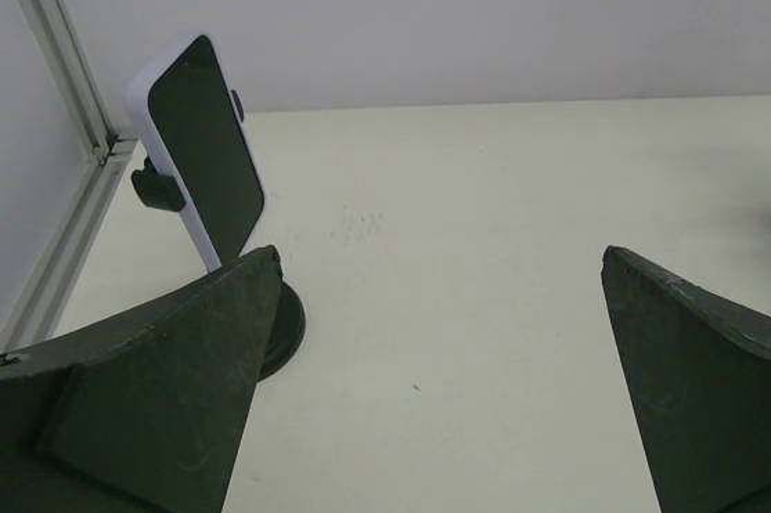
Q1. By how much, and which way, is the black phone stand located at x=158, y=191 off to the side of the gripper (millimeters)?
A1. Left 159 millimeters

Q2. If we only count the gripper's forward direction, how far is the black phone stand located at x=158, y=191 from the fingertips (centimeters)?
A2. Approx. 11 centimeters

